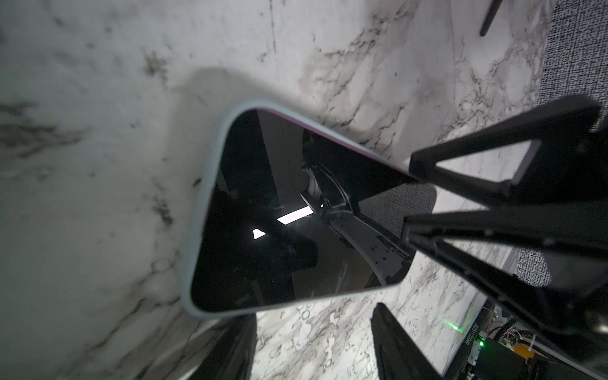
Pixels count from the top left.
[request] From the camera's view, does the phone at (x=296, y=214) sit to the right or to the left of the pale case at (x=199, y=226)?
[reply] right
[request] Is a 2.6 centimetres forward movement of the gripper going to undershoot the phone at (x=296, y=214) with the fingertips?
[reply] nope
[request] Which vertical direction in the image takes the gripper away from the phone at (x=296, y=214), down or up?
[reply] down
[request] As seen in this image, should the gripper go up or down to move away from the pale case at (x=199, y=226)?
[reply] down
